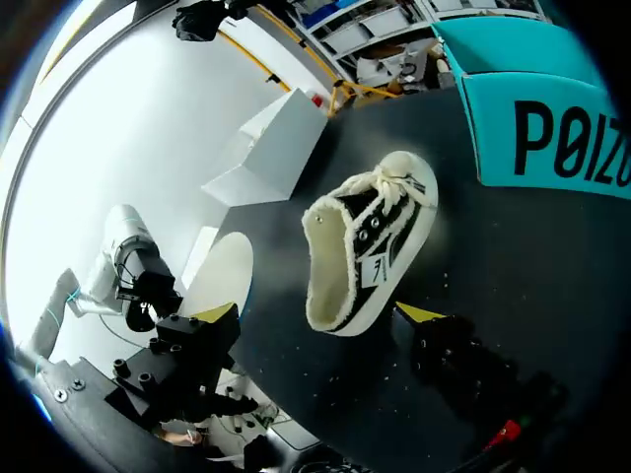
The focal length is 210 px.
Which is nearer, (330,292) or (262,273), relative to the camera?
(330,292)

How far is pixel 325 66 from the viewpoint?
152.1 centimetres

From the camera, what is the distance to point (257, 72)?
1465 millimetres

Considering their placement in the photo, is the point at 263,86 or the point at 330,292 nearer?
the point at 330,292

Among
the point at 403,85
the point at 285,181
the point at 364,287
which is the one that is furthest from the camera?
the point at 403,85

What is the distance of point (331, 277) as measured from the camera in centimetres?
24.3

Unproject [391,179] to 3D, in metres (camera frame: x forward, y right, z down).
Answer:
(0.207, 0.080, -0.058)

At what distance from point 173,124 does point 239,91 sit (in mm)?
656

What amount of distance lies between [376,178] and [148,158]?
1.566 meters

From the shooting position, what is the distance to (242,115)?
150.6 cm

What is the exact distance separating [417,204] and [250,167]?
332mm

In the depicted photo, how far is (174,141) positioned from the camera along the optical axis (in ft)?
3.798

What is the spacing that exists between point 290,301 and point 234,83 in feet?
6.191

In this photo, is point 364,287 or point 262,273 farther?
point 262,273

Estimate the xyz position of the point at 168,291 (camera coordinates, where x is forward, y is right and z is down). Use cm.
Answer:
(23.4, -21.1, 8.0)

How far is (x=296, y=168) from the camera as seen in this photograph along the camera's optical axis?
48.8cm

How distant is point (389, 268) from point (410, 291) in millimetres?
44

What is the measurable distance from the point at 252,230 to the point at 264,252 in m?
0.115

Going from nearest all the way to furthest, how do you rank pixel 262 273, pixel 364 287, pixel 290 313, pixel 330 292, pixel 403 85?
pixel 364 287 → pixel 330 292 → pixel 290 313 → pixel 262 273 → pixel 403 85

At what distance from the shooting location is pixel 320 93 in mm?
1914

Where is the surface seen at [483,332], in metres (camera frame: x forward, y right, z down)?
(0.141, 0.168, 0.099)

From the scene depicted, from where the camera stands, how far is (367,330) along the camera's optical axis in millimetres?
230

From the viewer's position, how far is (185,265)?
133.2cm
